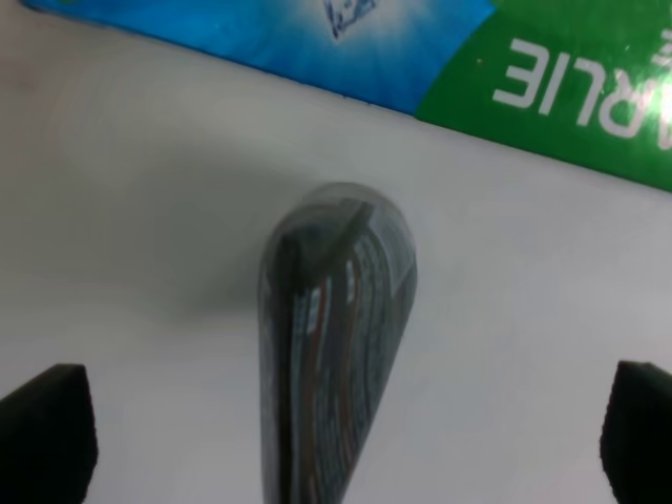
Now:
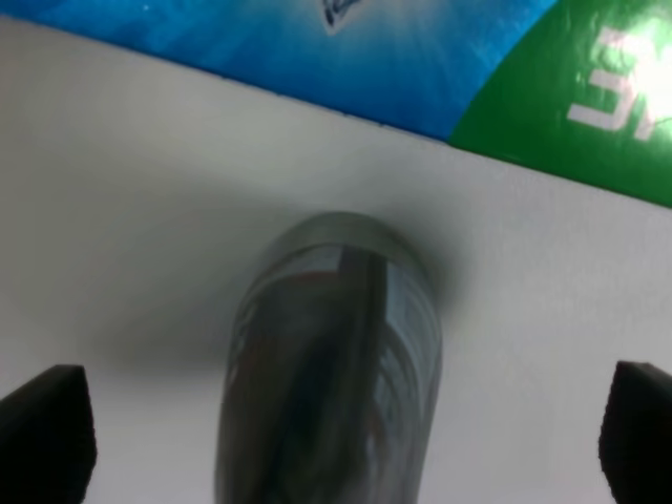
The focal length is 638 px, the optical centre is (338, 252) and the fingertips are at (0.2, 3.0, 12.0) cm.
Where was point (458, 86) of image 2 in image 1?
[420, 77]
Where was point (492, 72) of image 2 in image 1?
[443, 67]
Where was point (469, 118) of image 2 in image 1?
[428, 98]
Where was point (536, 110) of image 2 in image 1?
[472, 94]
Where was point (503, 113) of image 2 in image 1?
[451, 95]
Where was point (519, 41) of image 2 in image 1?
[460, 46]
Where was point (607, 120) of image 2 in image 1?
[520, 100]
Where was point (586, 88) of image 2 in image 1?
[505, 79]
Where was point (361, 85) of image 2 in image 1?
[355, 77]
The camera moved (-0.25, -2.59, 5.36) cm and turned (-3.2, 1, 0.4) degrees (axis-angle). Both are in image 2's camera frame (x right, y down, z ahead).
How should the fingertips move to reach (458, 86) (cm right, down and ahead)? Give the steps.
Same point in image 1: (420, 77)
Lens distortion: small
Corrected for the turn = (420, 77) rotated by (3.2, -1, -0.4) degrees = (409, 38)
Parallax in x = 409 - 458 = -49 px
Pixels from centre = 409 - 338 = 71 px
Depth = (focal length · move right - pixels from centre · move ahead) / parallax = (638 · (-0.25) - 71 · 5.36) / (-49) = (-159.5 - 380.56) / (-49) = -540.06 / (-49) = 11.0 cm
Right of the camera = (x - centre x) · depth / focal length = (458 - 338) · 11.0 / 638 = 2.1 cm
Down from the camera = (y - centre y) · depth / focal length = (86 - 252) · 11.0 / 638 = -2.9 cm
From the fingertips = (right, down, depth) - fingertips = (2.1, -2.9, 11.0) - (0.2, 3.0, 12.0) = (1.9, -5.9, -1.0) cm
Between the fingers? no
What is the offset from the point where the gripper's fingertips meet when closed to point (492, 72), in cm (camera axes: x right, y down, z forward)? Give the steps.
Same point in image 1: (443, 67)
Lens distortion: small
Corrected for the turn = (443, 67) rotated by (3.2, -1, -0.4) degrees = (432, 28)
Parallax in x = 432 - 492 = -60 px
Pixels from centre = 432 - 338 = 94 px
Depth = (focal length · move right - pixels from centre · move ahead) / parallax = (638 · (-0.25) - 94 · 5.36) / (-60) = (-159.5 - 503.84) / (-60) = -663.34 / (-60) = 11.1 cm
Right of the camera = (x - centre x) · depth / focal length = (492 - 338) · 11.1 / 638 = 2.7 cm
Down from the camera = (y - centre y) · depth / focal length = (72 - 252) · 11.1 / 638 = -3.1 cm
From the fingertips = (right, down, depth) - fingertips = (2.7, -3.1, 11.1) - (0.2, 3.0, 12.0) = (2.5, -6.1, -0.9) cm
Between the fingers? no
